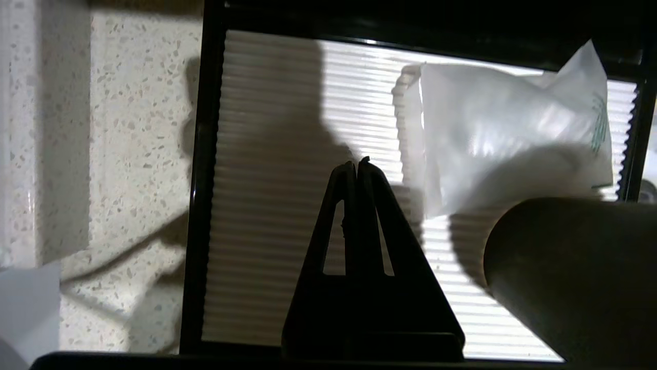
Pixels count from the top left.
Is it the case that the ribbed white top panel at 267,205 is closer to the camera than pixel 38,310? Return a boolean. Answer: True
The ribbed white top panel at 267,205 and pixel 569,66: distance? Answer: Around 5.8in.
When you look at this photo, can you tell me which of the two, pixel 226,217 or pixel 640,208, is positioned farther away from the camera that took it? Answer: Pixel 226,217.
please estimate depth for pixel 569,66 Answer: Around 5.7in.
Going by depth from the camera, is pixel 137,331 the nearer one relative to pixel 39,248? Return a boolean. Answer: False
